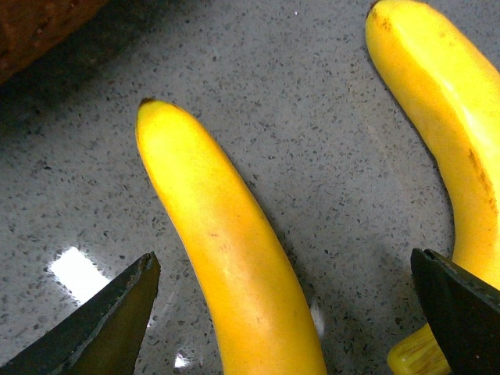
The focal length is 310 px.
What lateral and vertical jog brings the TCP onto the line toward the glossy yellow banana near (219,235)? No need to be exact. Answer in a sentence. Depth aside, aligning with the glossy yellow banana near (219,235) needs a move of 2 cm to the left and 0 cm up.
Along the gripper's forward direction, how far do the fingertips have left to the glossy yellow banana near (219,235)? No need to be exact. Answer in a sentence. Measured along the approach axis, the fingertips are short of the glossy yellow banana near (219,235) by 1 cm.
